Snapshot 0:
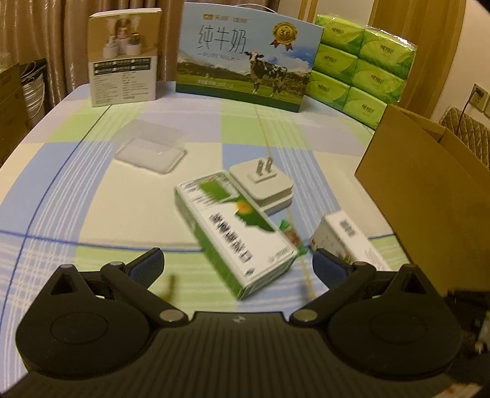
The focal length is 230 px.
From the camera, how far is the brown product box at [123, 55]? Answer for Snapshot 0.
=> 30.2 centimetres
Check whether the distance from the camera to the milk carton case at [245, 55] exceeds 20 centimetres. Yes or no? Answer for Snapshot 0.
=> yes
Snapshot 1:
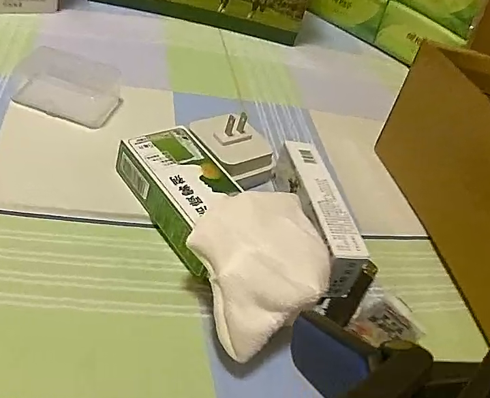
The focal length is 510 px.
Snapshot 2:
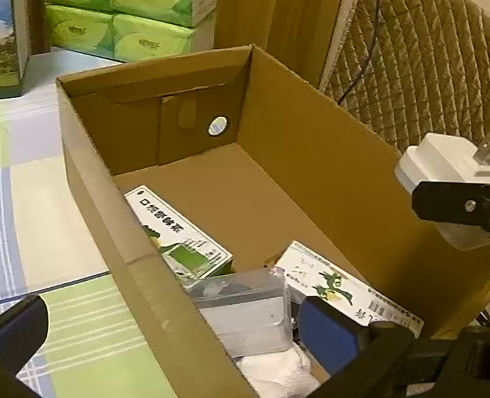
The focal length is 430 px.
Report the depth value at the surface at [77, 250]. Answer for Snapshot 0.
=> 16.4 centimetres
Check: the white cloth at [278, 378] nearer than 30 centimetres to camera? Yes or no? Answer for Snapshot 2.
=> yes
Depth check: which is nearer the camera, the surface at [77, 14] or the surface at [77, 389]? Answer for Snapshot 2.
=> the surface at [77, 389]
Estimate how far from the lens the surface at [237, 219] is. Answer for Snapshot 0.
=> 18.5 centimetres
